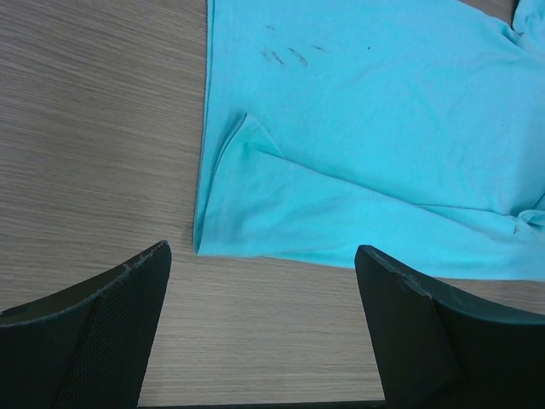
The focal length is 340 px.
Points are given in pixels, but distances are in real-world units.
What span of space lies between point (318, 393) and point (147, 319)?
29.1cm

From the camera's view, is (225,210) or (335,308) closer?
(225,210)

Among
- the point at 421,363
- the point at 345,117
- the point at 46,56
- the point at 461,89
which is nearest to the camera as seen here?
the point at 421,363

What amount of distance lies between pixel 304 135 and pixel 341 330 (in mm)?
204

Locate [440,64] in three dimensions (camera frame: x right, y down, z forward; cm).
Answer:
(19.2, -16.3, 37.9)

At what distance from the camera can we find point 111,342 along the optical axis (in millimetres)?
90

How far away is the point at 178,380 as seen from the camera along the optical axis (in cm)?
29.5

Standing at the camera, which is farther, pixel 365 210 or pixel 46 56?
pixel 365 210

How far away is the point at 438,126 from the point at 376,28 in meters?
0.129

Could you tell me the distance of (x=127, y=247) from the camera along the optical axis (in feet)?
0.904

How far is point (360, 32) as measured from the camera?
0.341 m

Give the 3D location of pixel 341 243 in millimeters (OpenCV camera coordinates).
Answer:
(69, 38, 342)

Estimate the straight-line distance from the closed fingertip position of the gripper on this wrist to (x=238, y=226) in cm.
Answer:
14.6

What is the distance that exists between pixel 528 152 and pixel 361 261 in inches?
17.03

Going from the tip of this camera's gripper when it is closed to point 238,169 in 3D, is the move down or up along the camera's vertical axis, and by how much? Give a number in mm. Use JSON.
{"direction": "up", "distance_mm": 51}

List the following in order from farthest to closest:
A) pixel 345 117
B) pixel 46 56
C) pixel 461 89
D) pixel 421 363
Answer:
pixel 461 89
pixel 345 117
pixel 46 56
pixel 421 363

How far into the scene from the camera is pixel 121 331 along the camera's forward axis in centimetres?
9.6

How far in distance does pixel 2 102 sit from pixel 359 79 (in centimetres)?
31.0

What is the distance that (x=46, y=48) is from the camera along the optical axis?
0.250 meters

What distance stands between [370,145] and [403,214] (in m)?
0.085

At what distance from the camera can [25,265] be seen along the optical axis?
0.252m

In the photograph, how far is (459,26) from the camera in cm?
38.6

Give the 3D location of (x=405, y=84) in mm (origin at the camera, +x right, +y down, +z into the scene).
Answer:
(145, -133, 364)

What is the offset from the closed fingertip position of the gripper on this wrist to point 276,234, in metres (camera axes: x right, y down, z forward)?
(0.006, 0.008, 0.157)

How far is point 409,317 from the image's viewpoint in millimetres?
94

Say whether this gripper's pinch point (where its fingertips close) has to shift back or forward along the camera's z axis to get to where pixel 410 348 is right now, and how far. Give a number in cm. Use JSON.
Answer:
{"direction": "back", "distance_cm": 5.6}
